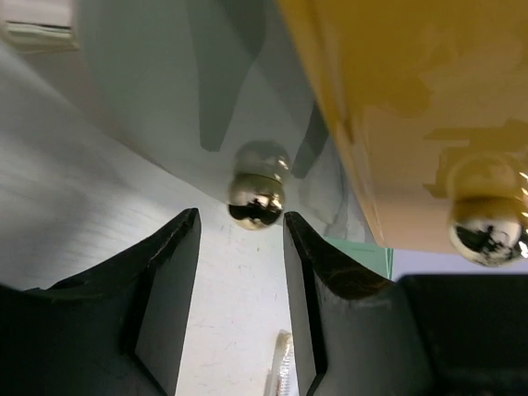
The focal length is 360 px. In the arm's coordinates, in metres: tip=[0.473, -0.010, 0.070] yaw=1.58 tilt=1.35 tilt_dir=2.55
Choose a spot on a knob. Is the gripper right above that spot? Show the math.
Knob: pixel (492, 229)
Where the gripper would land: (240, 218)
Gap right in the image ≈ -0.018 m, after correcting for the viewing angle (in raw pixels, the point is right of the landing spot)
Gap up in the image ≈ -0.001 m
Image right, in the arm's axes = (cos(yaw), sin(yaw)) = (cos(1.58), sin(1.58)) = (-0.009, 1.000)
Image up, in the arm's axes = (-sin(yaw), cos(yaw)) = (-1.000, -0.009)
Move = gap right × image right + gap up × image up = -0.018 × (-0.009, 1.000) + (-0.001) × (-1.000, -0.009) = (0.001, -0.018) m
Goal = tip + move = (0.473, -0.010) + (0.001, -0.018) = (0.474, -0.028) m
Distance to move = √(0.001² + (-0.018)²) = 0.018 m
Lined up (within 0.02 m)? 0.018 < 0.02, so yes
